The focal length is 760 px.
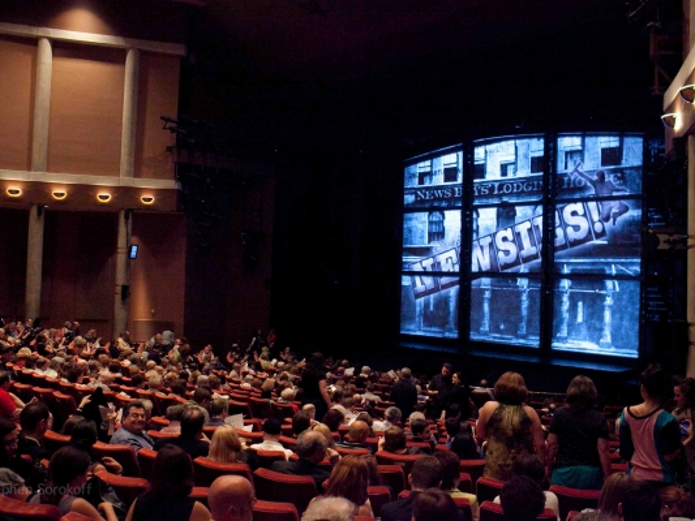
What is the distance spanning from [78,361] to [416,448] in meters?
5.46

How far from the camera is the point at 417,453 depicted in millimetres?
5996

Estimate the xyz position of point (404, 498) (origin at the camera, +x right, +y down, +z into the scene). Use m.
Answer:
(0.31, 1.27, 4.07)

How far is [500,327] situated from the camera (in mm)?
20443

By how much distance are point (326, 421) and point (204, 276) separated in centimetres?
1761

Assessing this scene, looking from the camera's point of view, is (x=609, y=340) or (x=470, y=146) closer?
(x=609, y=340)

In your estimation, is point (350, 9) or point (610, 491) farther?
point (350, 9)

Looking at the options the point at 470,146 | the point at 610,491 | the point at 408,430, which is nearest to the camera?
the point at 610,491

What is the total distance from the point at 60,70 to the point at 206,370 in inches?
486

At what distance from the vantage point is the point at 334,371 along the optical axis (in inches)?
638

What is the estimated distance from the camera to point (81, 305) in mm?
23794

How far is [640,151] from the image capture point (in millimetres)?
17917

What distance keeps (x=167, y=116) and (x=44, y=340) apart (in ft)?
28.2

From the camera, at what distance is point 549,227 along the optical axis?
1938 cm

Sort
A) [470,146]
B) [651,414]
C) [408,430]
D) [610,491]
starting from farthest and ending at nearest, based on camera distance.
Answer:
1. [470,146]
2. [408,430]
3. [651,414]
4. [610,491]

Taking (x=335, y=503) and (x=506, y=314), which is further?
(x=506, y=314)

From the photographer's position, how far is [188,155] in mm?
21708

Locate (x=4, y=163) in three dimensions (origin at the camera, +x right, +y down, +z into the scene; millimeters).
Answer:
(-9202, -2607, 20667)

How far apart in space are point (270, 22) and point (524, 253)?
9129 mm

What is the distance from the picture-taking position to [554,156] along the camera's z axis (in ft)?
63.9

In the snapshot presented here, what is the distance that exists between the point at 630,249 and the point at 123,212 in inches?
527

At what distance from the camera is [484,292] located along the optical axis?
2073 cm

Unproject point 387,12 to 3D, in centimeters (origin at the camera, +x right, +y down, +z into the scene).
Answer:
(98, -601, 1850)
